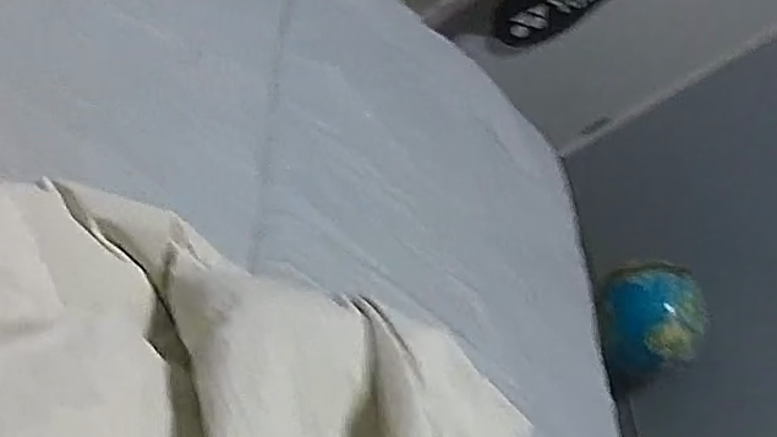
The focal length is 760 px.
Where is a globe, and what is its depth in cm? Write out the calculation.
Location: (650, 306)
Endpoints: (640, 263), (662, 370)
Apparent span = √((662 − 640)² + (370 − 263)²) = 109 px
True span ≈ 27.2 cm
Distance from the camera = focal length × true span / apparent span = 760 × 27.2 / 109 = 189.7 cm
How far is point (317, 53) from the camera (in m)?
0.725
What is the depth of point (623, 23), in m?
2.108
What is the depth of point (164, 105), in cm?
48.5
